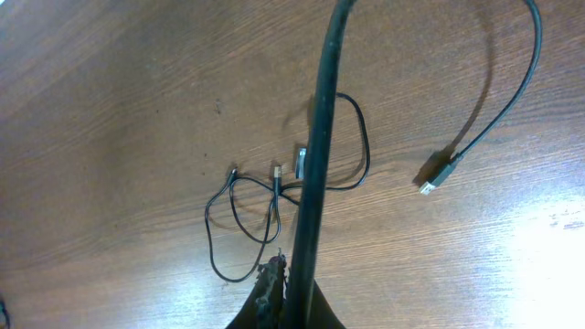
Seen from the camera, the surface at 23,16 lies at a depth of 45 cm.
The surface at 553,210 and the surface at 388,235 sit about 14 cm from each other.
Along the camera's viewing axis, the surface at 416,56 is 28 cm out.
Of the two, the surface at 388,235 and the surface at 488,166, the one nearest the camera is the surface at 488,166.
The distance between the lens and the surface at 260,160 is 35 cm.
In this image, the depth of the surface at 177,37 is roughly 36 cm.
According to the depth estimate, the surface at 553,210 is 26 cm from the camera.
